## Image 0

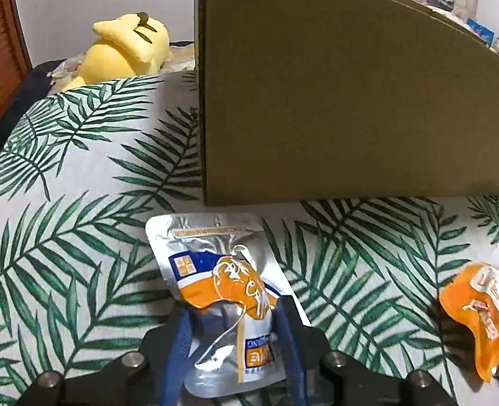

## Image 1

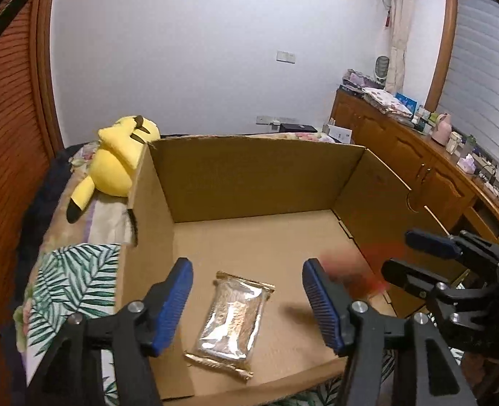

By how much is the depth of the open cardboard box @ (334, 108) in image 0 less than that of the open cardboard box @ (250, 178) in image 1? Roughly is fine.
169 mm
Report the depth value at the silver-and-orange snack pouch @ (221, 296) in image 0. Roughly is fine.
103 mm
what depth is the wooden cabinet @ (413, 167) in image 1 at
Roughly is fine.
1198 mm
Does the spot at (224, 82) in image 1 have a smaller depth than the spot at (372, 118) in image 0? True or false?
false
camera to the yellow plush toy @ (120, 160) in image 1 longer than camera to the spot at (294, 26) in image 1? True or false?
false
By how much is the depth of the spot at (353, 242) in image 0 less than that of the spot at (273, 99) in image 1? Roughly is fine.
1662 mm
